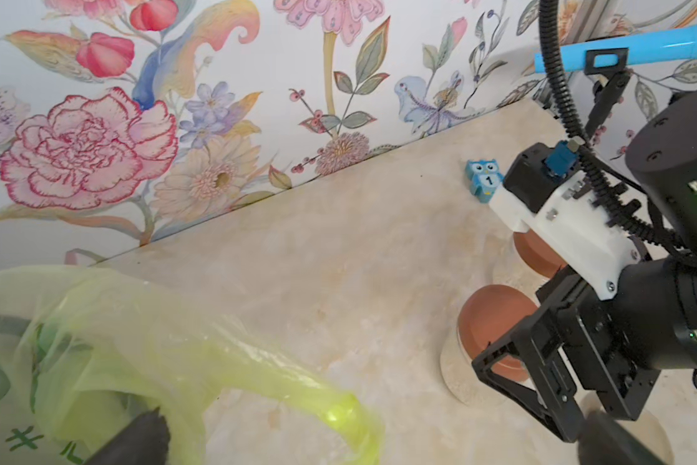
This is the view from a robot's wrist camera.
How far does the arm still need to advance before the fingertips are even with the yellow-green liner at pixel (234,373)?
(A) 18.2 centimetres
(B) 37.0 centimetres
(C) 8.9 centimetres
(C)

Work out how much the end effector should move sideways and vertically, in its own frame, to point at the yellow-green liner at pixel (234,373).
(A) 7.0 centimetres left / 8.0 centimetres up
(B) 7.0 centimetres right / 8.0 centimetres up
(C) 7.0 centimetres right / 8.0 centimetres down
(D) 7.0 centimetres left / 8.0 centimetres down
(D)

